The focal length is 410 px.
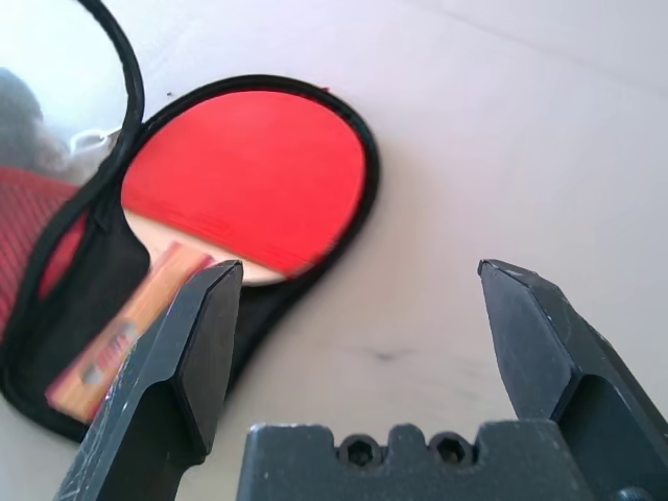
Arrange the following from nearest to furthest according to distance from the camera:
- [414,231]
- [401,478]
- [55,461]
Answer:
[401,478] → [55,461] → [414,231]

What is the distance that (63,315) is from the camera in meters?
0.218

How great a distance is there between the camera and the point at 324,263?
0.776 feet

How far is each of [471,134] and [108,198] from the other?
0.265 m

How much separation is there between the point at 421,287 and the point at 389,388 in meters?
0.064

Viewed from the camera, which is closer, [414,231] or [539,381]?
[539,381]

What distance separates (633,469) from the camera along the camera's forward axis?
67 mm

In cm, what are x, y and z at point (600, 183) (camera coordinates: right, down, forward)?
(19.9, -4.9, 29.7)

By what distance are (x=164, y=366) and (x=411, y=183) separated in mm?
241

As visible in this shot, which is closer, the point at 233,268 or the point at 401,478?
the point at 401,478

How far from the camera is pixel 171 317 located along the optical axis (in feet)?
0.300

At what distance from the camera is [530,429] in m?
0.061

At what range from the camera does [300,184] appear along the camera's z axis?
25.8 cm

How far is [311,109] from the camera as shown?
11.66 inches

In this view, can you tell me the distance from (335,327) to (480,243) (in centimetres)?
11.1

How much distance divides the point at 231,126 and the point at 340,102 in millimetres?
81

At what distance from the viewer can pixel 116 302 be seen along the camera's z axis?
224 millimetres

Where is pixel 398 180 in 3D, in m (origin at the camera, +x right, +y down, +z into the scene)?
(0.050, -0.050, 0.292)

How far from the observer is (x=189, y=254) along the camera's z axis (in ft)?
0.755

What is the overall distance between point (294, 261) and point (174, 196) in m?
0.088

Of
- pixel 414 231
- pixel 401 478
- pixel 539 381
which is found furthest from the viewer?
pixel 414 231

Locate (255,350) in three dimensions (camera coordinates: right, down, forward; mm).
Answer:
(-39, 53, 219)
